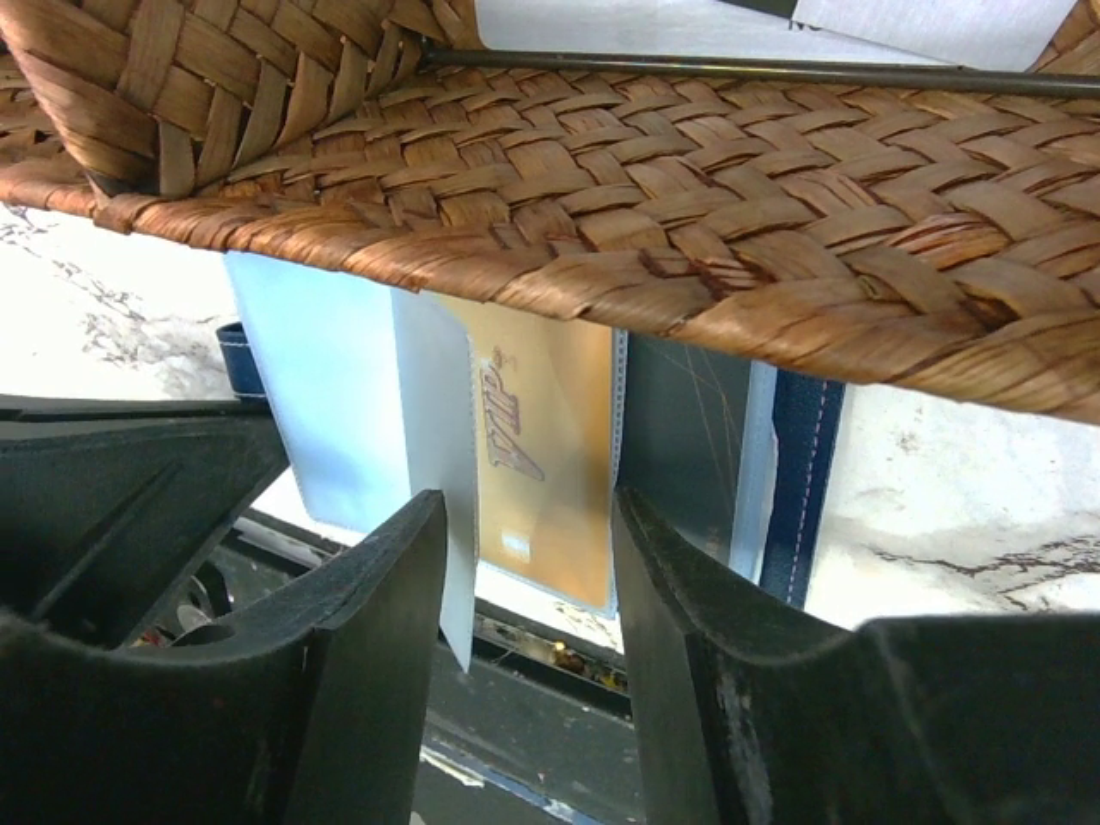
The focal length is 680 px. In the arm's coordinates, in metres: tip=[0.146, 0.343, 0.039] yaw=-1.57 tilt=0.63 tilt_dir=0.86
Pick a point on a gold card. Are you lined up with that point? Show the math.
Gold card: at (540, 378)
Going straight down, the gripper lands at: (547, 485)
Error right in the image ≈ 0.001 m
Error up in the image ≈ 0.028 m
Image right, in the arm's axes = (cos(yaw), sin(yaw)) = (cos(-1.57), sin(-1.57)) = (0.001, -1.000)
Image up, in the arm's axes = (-sin(yaw), cos(yaw)) = (1.000, 0.001)
Move = error right * image right + error up * image up = 0.001 * (0.001, -1.000) + 0.028 * (1.000, 0.001) = (0.028, -0.001) m
New position = tip + move = (0.146, 0.343) + (0.028, -0.001) = (0.174, 0.342) m
Length of the move = sqrt(0.028^2 + (-0.001)^2) = 0.028 m
Lined up (within 0.02 m)? 0.028 >= 0.02, so no
